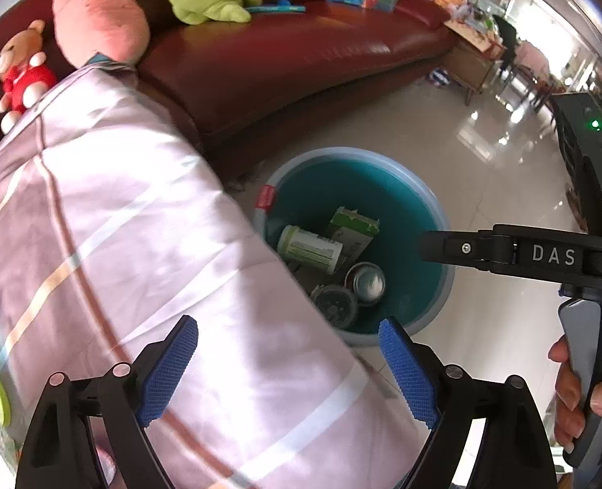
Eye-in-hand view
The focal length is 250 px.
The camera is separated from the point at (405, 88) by 1214 millimetres.
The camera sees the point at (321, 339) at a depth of 151 millimetres.
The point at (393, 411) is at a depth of 142 millimetres.
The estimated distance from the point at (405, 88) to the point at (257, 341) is 1608 millimetres.
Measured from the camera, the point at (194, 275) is 151 millimetres away.
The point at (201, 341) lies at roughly 136 millimetres from the camera.
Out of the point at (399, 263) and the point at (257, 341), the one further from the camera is the point at (399, 263).
